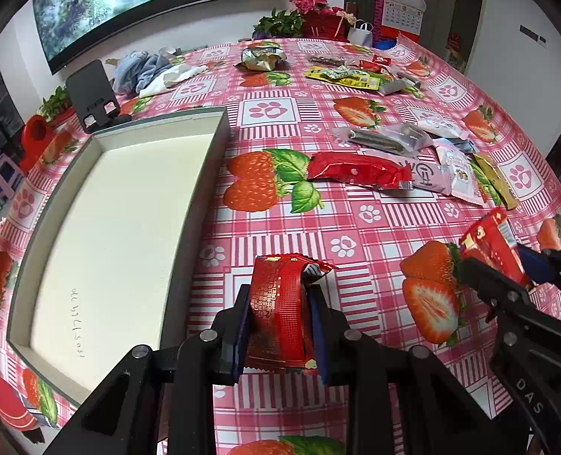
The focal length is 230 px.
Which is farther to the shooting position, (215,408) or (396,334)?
(396,334)

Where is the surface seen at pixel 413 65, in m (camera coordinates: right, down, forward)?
(0.336, -0.414, 0.402)

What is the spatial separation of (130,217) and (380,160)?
0.761 feet

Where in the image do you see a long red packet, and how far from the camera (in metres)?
(356, 170), 0.184 metres

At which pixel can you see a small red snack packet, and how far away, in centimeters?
[280,315], 9.1 centimeters

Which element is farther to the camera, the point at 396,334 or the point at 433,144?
the point at 433,144

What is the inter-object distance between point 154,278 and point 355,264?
5.82 inches

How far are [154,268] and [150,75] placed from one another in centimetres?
42.9

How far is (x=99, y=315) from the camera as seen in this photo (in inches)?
5.16

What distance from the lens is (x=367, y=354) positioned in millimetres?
63

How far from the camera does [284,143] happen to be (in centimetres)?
23.0

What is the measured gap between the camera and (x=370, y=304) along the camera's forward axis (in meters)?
0.14

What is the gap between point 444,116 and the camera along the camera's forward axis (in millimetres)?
287

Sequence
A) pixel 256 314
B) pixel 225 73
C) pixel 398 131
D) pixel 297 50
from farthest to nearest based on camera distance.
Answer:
1. pixel 297 50
2. pixel 225 73
3. pixel 398 131
4. pixel 256 314

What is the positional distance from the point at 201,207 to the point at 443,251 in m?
0.20

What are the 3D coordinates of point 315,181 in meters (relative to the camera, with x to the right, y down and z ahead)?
(0.031, -0.041, 0.198)

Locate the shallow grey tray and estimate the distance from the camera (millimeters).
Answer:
[207,173], 174 millimeters

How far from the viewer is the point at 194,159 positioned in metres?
0.22

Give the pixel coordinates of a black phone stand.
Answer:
[92,95]

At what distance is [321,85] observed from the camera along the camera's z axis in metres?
0.31

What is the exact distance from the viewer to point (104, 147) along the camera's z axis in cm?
24.2
